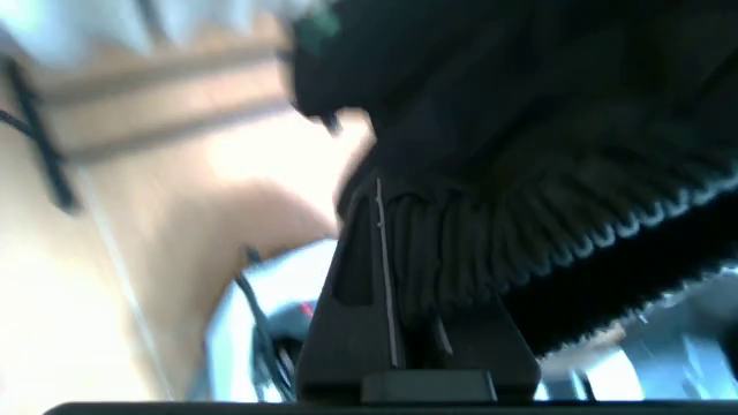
From the camera, how far is the spot at column 256, row 294?
[A] 1379 mm
[B] 828 mm
Answer: B
Next, the distance between the spot at column 117, row 82 and the spot at column 277, row 235.
[A] 404 mm
[B] 591 mm
Answer: B
How far from the camera would you say the spot at column 97, row 24 is?
[A] 1639 mm
[B] 929 mm
[C] 5105 mm
[D] 2893 mm
Answer: B
